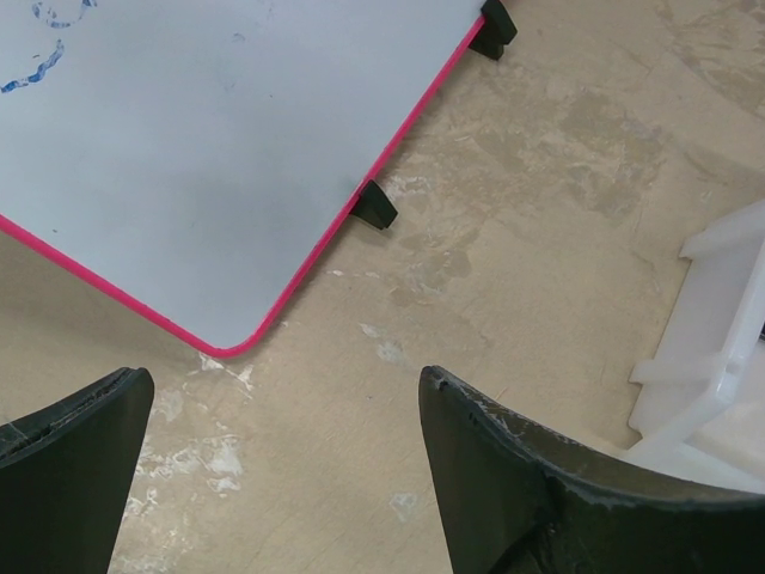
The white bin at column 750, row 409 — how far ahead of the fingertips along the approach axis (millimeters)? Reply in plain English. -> Looking down the gripper's axis, the fingertips are behind the white bin at column 750, row 409 by 74 millimeters.
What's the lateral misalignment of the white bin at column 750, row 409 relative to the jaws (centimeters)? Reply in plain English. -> The lateral move that lines the hand up with the white bin at column 750, row 409 is 27.6 centimeters to the right.
